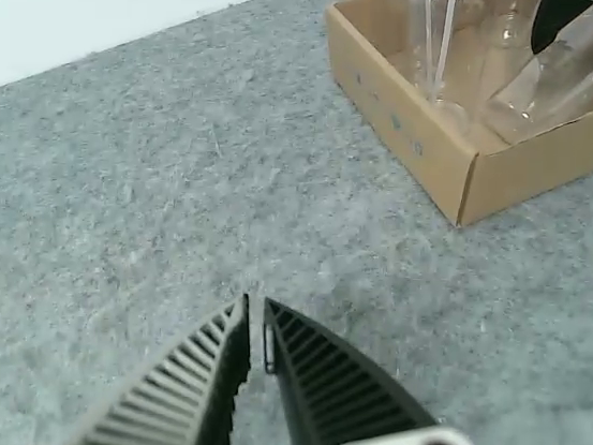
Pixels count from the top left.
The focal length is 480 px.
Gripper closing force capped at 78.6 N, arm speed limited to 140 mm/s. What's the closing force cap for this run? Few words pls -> 78.6 N
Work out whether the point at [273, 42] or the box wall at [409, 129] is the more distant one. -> the point at [273, 42]
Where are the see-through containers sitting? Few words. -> inside the cardboard box
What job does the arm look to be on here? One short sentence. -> It seems to be packing or unpacking clear plastic items at a box.
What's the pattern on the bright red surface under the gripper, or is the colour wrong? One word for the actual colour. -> Grey
